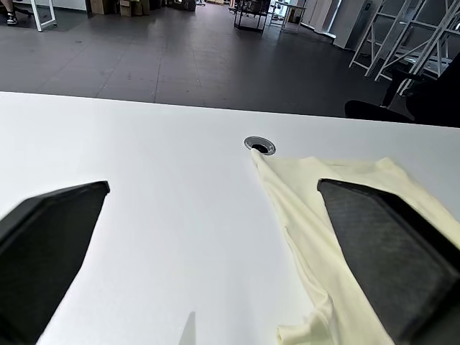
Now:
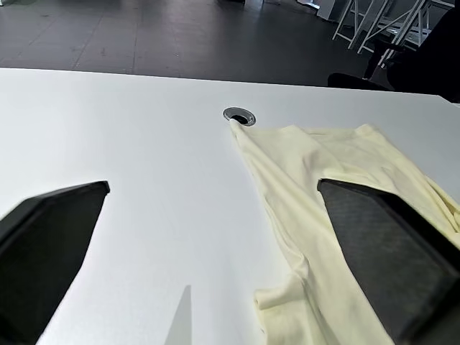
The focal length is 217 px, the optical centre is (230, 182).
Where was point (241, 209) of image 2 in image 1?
[264, 240]
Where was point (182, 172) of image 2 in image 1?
[207, 200]
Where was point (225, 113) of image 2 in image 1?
[246, 142]
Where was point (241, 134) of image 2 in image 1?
[261, 164]
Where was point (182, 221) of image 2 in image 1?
[207, 249]
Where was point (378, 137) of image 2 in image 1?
[399, 170]
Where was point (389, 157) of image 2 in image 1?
[411, 192]
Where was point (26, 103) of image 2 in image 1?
[68, 130]
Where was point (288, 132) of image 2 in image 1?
[308, 163]
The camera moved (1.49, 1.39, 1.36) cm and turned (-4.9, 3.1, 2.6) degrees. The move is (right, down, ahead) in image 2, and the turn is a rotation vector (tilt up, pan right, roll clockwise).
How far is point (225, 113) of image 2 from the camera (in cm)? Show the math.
Same point in image 1: (246, 142)
Lens distortion: small
With the camera's turn undone = (246, 142) rotated by (4.9, -3.1, -2.6) degrees = (232, 122)
Parallax in y = 122 - 113 = 9 px, too small to triangulate
Estimated depth ≈ 40.2 cm
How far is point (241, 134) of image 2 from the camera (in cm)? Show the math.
Same point in image 1: (261, 164)
Lens distortion: small
With the camera's turn undone = (261, 164) rotated by (4.9, -3.1, -2.6) degrees = (248, 144)
Parallax in y = 144 - 134 = 10 px
Pixels from centre = 144 - 182 = -38 px
Depth = (focal length · move down - pixels from centre · move ahead) / parallax = (217 · 1.39 - (-38) · 1.36) / 10 = (301.63 - (-51.68)) / 10 = 353.31 / 10 = 35.3 cm
